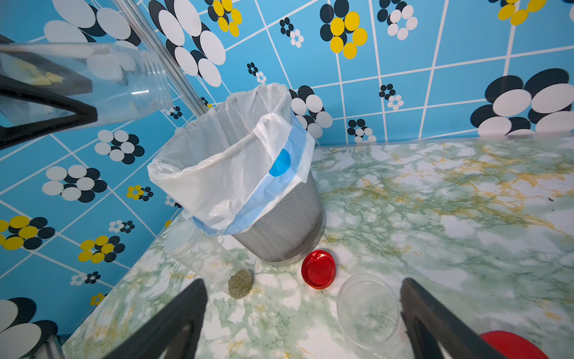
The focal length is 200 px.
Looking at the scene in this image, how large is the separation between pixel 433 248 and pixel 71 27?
0.98 m

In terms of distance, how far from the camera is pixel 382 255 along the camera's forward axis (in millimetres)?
356

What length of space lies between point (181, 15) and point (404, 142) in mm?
737

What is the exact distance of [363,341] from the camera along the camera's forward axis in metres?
0.28

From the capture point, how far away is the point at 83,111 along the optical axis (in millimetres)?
198

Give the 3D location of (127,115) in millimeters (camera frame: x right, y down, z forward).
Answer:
(-199, -65, 233)

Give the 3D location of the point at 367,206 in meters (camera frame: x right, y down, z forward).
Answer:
(0.152, 0.063, 0.439)

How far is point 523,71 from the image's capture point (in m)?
0.37

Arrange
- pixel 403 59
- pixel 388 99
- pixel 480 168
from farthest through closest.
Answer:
pixel 388 99 → pixel 403 59 → pixel 480 168

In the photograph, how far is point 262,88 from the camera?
0.38m

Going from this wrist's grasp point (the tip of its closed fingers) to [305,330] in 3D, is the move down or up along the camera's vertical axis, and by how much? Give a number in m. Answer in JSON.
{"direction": "down", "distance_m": 0.180}

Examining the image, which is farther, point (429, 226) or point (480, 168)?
point (480, 168)

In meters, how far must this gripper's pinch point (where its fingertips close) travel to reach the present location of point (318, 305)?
0.29

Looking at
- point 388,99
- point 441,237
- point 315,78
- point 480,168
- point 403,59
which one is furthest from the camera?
point 315,78

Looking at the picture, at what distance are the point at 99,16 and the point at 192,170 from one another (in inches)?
28.06

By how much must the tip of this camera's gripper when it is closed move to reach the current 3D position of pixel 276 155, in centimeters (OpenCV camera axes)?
(-2.4, -7.1, 12.8)

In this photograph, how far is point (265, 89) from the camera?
0.38m

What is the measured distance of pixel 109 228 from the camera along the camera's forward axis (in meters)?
0.61

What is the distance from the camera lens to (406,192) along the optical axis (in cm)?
42.8

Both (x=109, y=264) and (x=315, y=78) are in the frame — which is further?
(x=109, y=264)

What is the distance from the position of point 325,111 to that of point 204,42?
432 millimetres

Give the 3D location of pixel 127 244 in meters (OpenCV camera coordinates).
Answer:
(-0.559, 0.210, 0.651)

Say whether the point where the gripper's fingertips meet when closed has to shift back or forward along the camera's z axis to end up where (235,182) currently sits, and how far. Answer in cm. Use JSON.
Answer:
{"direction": "forward", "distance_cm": 15.2}

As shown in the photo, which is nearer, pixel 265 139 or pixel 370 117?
pixel 265 139

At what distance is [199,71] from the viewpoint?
71.3cm

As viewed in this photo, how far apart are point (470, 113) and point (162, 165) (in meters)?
0.62

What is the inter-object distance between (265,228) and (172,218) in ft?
2.00
